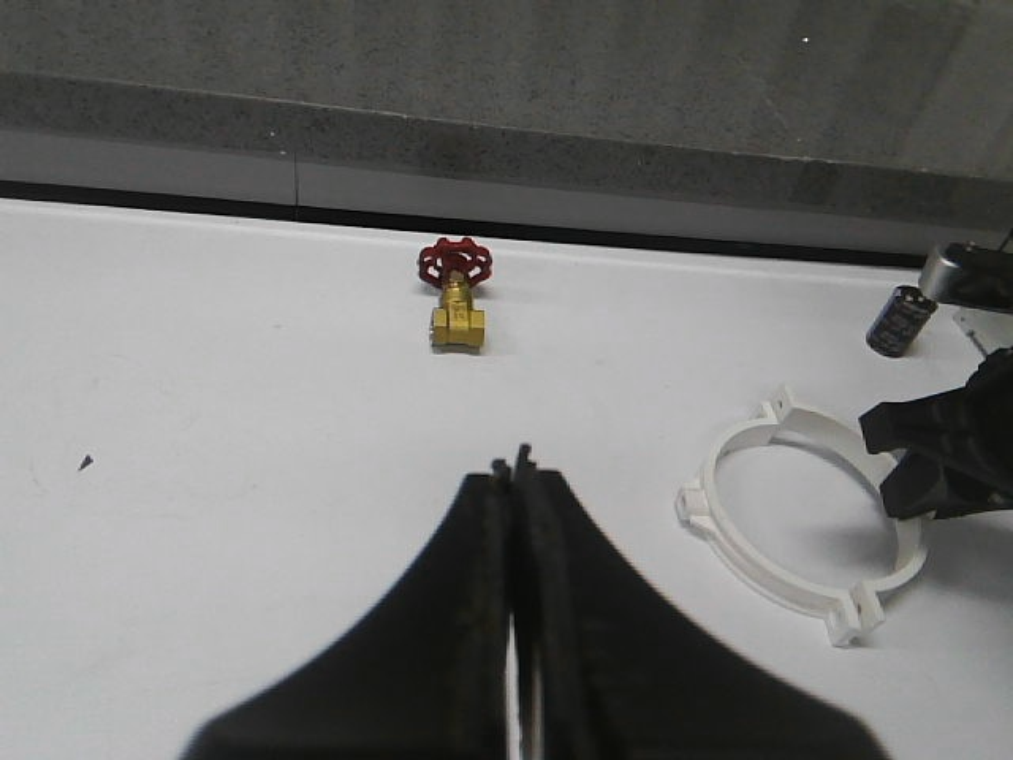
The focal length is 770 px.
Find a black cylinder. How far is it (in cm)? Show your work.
Location: (898, 317)
Edge pixels: (882, 310), (917, 334)
Span in pixels = sqrt((917 - 882)^2 + (334 - 310)^2) = 42 px
Real span: about 2.9 cm
Distance = focal length * real span / span in pixels = 770 * 2.9 / 42 = 53.2 cm
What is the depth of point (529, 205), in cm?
60.2
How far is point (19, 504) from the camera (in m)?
0.381
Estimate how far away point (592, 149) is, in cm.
56.6
